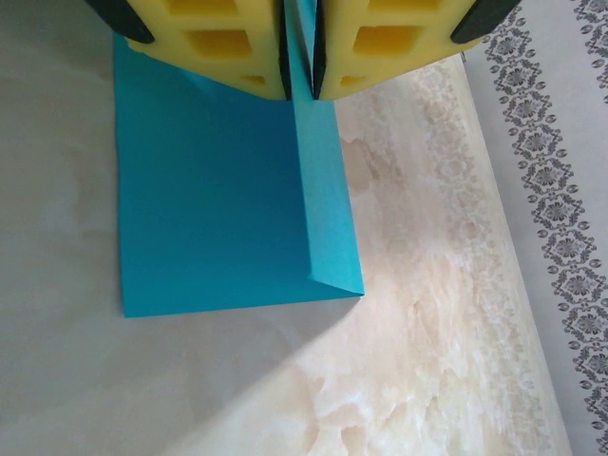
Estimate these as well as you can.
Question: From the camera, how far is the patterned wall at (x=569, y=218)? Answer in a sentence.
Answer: The distance between the camera and the patterned wall at (x=569, y=218) comes out to 58.3 cm.

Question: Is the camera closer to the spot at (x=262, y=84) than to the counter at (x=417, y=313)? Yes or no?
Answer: Yes.

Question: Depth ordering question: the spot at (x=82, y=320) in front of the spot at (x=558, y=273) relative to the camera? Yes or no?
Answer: Yes.

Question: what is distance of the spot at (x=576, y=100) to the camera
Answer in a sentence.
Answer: The range from the camera to the spot at (x=576, y=100) is 58.1 cm.

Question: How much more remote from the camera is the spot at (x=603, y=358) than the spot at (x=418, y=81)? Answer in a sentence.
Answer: Relative to the spot at (x=418, y=81), the spot at (x=603, y=358) is further back by 23.3 cm.

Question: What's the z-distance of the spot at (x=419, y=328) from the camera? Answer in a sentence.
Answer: The estimated depth of the spot at (x=419, y=328) from the camera is 18.3 cm.

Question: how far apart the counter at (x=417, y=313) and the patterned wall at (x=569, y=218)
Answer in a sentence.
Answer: Measured point to point, the counter at (x=417, y=313) and the patterned wall at (x=569, y=218) are 54.1 cm apart.

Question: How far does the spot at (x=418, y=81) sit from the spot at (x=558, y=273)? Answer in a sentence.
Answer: Between the spot at (x=558, y=273) and the spot at (x=418, y=81), the distance is 45.4 cm.

